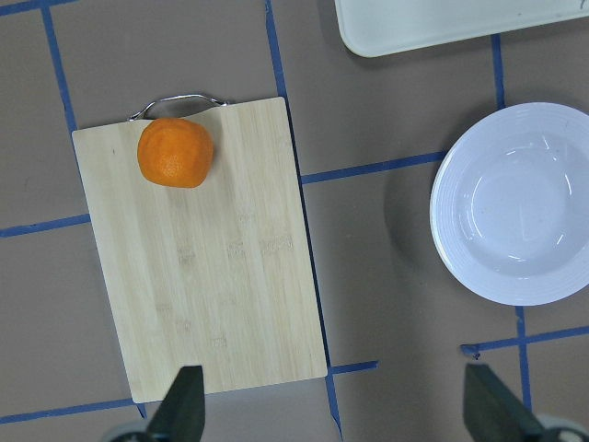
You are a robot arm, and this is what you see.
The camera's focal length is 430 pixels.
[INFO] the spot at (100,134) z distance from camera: 475 millimeters.
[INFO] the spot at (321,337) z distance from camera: 510 millimeters.
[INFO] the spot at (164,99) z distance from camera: 475 millimeters.
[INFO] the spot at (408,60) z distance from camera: 470 millimeters.
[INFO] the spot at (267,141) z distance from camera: 475 millimeters.
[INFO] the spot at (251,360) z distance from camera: 511 millimeters.
